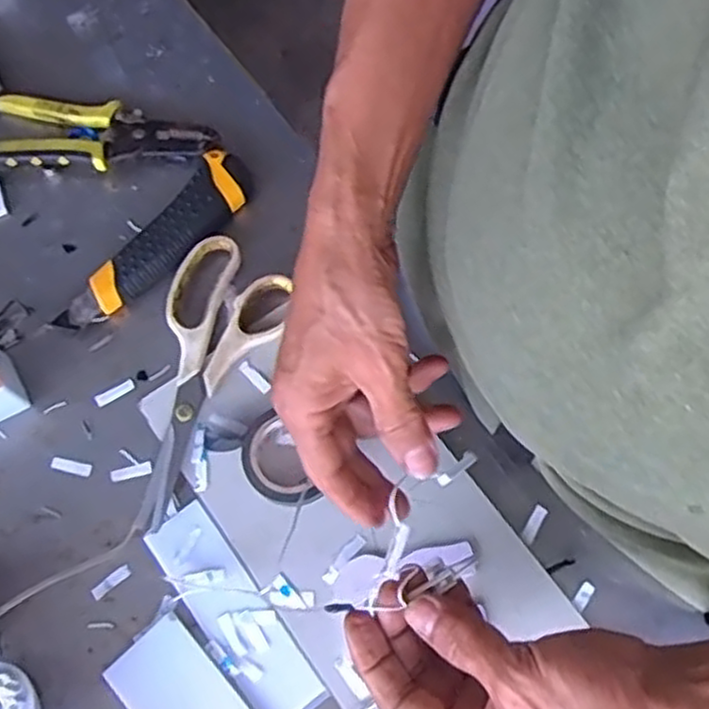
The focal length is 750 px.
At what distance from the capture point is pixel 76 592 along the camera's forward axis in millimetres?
447

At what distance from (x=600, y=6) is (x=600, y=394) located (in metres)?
0.133

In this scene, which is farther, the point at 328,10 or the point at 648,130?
the point at 328,10

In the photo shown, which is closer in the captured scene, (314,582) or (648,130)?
(648,130)

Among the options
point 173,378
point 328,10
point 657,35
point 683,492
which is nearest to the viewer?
point 657,35

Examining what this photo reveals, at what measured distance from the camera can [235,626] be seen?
436 millimetres

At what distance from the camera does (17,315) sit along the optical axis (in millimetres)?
500

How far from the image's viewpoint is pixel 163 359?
49.1cm

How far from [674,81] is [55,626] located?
1.382 feet

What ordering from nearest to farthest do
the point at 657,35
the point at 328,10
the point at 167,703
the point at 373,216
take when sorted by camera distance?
1. the point at 657,35
2. the point at 373,216
3. the point at 167,703
4. the point at 328,10

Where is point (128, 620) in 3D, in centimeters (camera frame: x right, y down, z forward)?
(-13.2, 15.6, 44.1)

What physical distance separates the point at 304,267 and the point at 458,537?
195mm

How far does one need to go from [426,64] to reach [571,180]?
0.444ft

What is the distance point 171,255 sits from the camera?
50.4 centimetres

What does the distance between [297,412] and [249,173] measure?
0.753ft

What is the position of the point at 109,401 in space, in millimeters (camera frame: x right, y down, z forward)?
(-157, 30, 484)

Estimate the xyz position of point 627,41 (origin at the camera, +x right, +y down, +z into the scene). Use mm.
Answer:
(90, -104, 250)

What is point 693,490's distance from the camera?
0.900 feet

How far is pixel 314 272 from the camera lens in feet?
1.157

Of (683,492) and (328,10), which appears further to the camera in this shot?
(328,10)

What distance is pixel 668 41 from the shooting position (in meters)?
0.233

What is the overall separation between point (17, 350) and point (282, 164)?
0.219 meters

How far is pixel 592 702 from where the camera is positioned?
1.009ft
